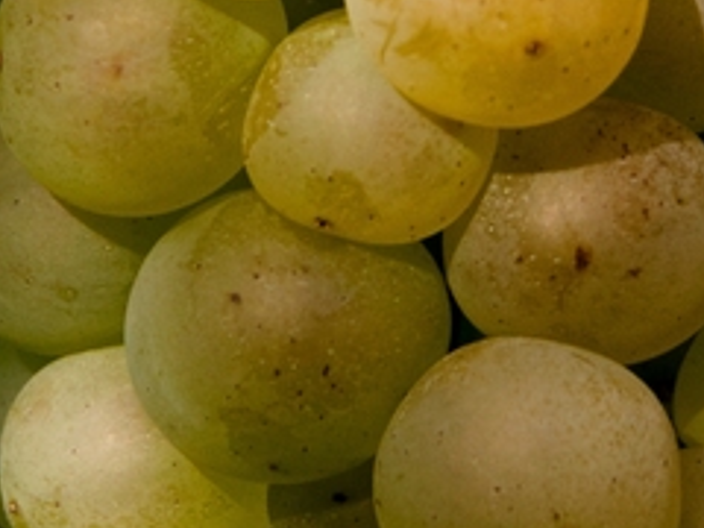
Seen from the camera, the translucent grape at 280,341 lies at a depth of 17 cm.
